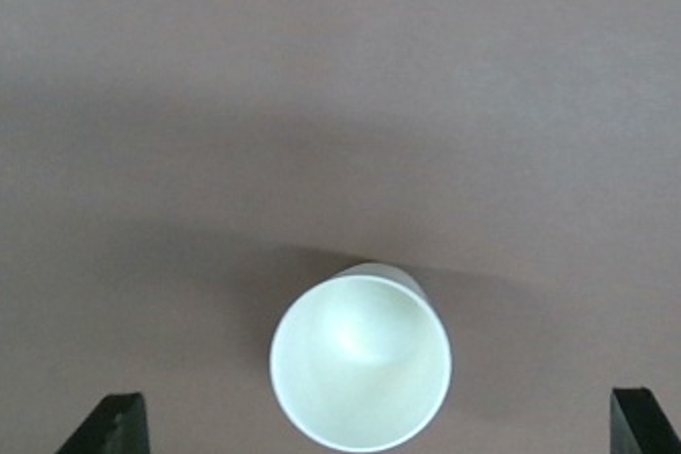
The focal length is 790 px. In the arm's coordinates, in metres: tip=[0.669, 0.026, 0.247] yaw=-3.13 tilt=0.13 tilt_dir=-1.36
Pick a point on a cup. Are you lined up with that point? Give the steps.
Cup: at (361, 363)
Spot straight below the gripper: (417, 235)
Error right in the image ~ -0.030 m
Error up in the image ~ -0.066 m
Image right, in the arm's axes = (cos(yaw), sin(yaw)) = (cos(-3.13), sin(-3.13)) = (-1.000, -0.012)
Image up, in the arm's axes = (-sin(yaw), cos(yaw)) = (0.012, -1.000)
Move = error right * image right + error up * image up = -0.030 * (-1.000, -0.012) + (-0.066) * (0.012, -1.000) = (0.029, 0.066) m
New position = tip + move = (0.669, 0.026) + (0.029, 0.066) = (0.698, 0.092) m
Distance to move = sqrt(0.029**2 + 0.066**2) = 0.072 m
Lined up (within 0.02 m)? 0.072 >= 0.02, so no
